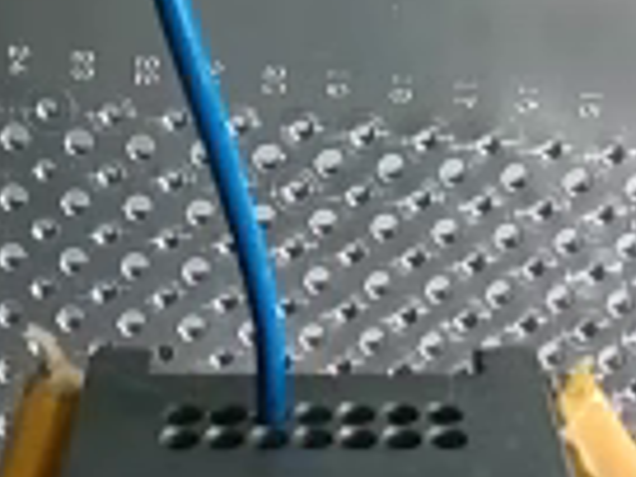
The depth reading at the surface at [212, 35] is 43.3cm.
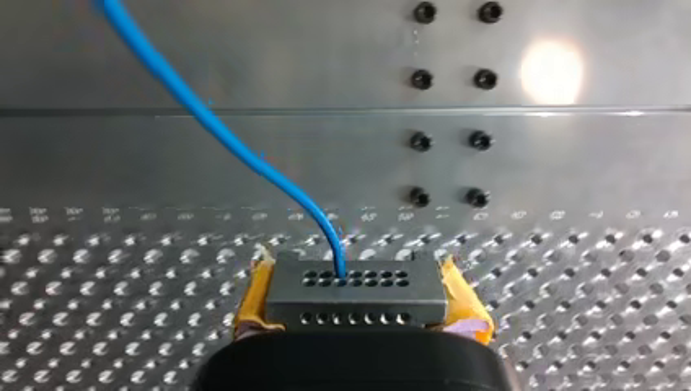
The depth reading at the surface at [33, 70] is 24.4cm.
